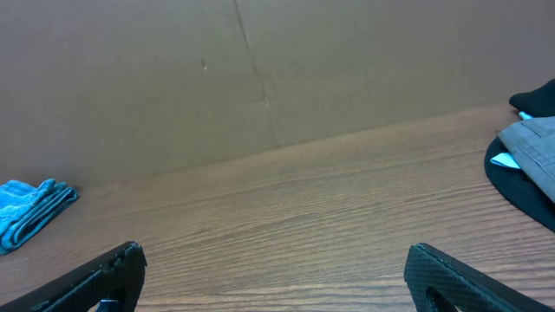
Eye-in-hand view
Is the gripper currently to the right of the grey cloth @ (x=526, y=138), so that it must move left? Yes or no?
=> no
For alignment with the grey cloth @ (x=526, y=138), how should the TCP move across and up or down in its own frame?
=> right 12.7in, down 2.3in
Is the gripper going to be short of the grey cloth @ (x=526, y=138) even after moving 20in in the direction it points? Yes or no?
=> no
